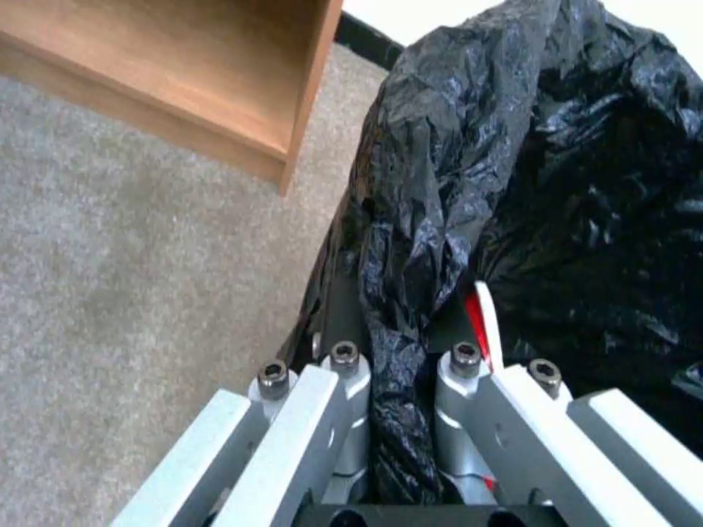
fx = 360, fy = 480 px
As seen in the photo, which lies farther from the camera: the surface at 255,154 or the surface at 376,283? Reply in plain English.
Between the surface at 255,154 and the surface at 376,283, the greater distance from the camera belongs to the surface at 255,154.
Which of the surface at 97,236 and the surface at 393,348 is the camera farther from? Reply in plain English.
Comparing the surface at 97,236 with the surface at 393,348, the object at greater depth is the surface at 97,236.
Which is further off, the surface at 36,453 or the surface at 519,74? Reply in plain English.
Out of the surface at 36,453 and the surface at 519,74, the one further from the camera is the surface at 36,453.
Does the surface at 412,377 sit beyond the 6 inches mark from the camera?
Nope
